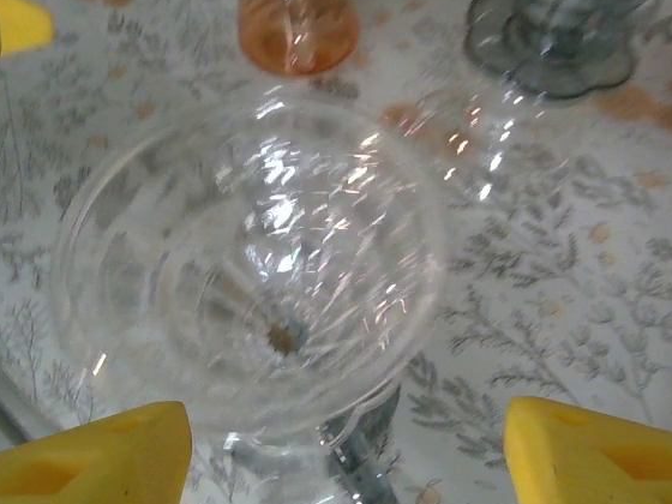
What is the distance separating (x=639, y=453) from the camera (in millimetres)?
71

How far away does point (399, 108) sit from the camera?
371 millimetres

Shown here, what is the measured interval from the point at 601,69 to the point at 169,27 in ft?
1.21

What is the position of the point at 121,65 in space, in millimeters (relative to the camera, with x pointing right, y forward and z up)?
(-190, 412, 166)

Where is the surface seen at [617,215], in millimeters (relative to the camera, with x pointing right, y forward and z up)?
(193, 317, 25)

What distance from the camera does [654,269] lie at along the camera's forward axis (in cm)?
29.7

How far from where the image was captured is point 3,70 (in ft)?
1.37

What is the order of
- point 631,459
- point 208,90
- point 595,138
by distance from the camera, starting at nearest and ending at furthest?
point 631,459 → point 595,138 → point 208,90

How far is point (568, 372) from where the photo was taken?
0.27 m

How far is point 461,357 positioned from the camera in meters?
0.28

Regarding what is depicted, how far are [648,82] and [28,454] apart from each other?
45.6 centimetres

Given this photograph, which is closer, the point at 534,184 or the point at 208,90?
the point at 534,184

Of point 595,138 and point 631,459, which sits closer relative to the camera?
point 631,459

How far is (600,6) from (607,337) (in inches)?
7.27

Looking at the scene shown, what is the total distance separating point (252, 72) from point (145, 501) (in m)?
0.38

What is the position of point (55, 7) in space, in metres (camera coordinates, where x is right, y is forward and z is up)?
(-0.276, 0.455, 0.240)

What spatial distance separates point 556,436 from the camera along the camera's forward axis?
7.4 centimetres

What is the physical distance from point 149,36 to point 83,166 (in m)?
0.15

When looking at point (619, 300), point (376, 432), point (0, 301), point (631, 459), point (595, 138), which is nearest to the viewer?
point (631, 459)

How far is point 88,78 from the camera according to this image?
0.41 meters

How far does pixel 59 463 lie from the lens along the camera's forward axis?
0.07 m

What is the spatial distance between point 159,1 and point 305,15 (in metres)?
0.19

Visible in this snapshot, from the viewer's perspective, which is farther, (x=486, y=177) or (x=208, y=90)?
(x=208, y=90)
